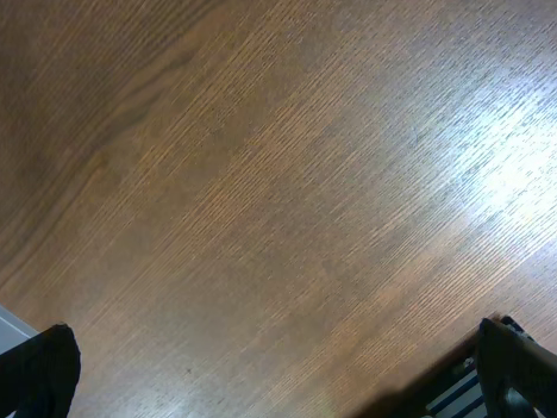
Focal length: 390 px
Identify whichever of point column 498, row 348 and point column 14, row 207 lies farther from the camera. Looks like point column 14, row 207.
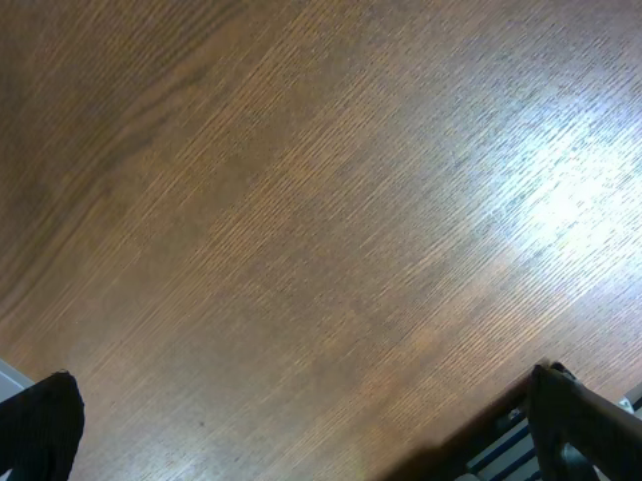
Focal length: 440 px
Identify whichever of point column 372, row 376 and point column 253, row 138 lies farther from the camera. Looks like point column 372, row 376.
